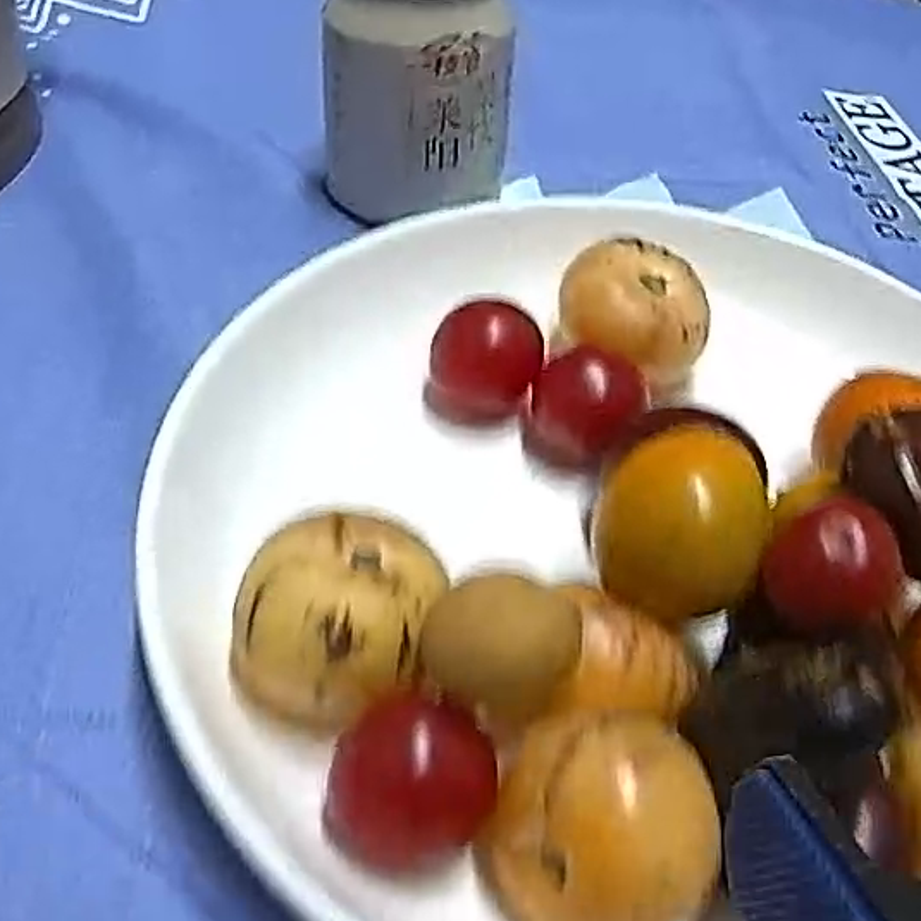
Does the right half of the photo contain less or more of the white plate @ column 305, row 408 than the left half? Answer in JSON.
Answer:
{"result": "less"}
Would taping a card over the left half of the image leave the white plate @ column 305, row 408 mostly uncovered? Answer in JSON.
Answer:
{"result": "no"}
